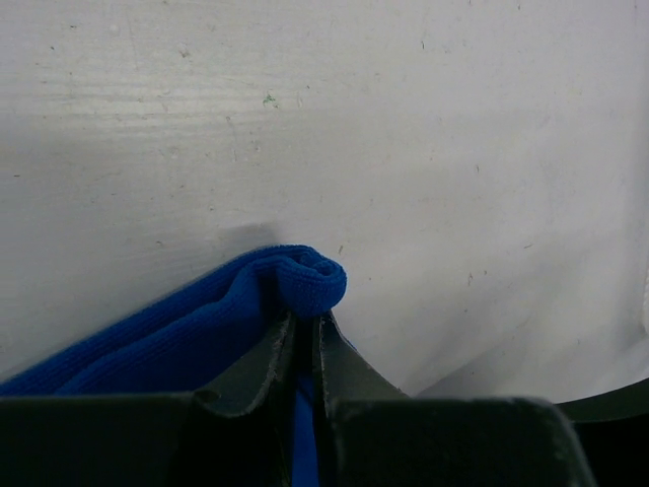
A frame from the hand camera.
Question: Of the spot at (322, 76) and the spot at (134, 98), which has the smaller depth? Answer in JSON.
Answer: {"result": "spot at (134, 98)"}

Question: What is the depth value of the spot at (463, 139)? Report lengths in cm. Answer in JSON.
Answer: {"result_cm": 21.4}

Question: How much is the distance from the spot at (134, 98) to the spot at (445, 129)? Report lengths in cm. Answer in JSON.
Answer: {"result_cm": 14.7}

